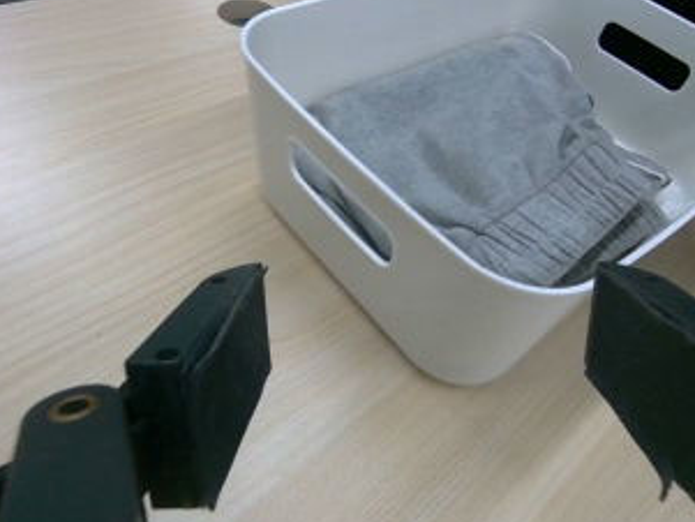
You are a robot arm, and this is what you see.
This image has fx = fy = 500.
Question: Find out if the surface at (218, 79) is farther than 20 cm from the camera
Answer in JSON.
Answer: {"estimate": true}

Question: Q: distance between the surface at (49, 229) and the surface at (608, 446) (cm)? Round it. Answer in JSON.
Answer: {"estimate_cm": 30}

Question: how far the surface at (534, 262) from the surface at (282, 190)
Measure in cm. Round it. Answer in JSON.
Answer: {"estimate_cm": 13}

Question: Tell me how far into the scene the surface at (608, 446) sits, measured from the camera. Measure in cm. Round it. Answer in JSON.
Answer: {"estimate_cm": 23}

